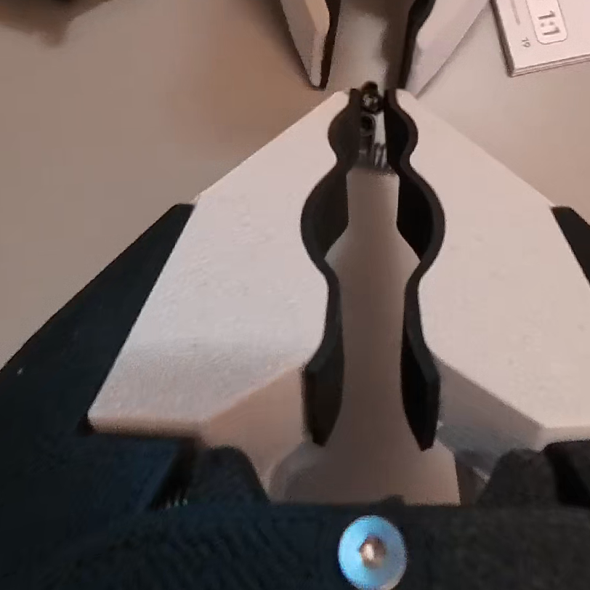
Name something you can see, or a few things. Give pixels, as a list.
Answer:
- small black Lego connector (369, 112)

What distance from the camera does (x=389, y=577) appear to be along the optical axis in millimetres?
58

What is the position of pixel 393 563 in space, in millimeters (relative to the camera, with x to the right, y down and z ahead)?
(9, 22, 58)

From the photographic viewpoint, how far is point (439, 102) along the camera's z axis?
16.6 centimetres

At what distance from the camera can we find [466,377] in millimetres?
71

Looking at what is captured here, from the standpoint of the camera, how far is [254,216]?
9.3 cm

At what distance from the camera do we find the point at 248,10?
164 millimetres

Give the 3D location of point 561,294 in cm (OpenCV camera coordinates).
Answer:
(3.6, -0.1, 7.7)

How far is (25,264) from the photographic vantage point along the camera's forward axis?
0.584 feet

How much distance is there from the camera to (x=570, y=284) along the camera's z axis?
0.256 feet

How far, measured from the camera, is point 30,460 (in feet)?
0.23
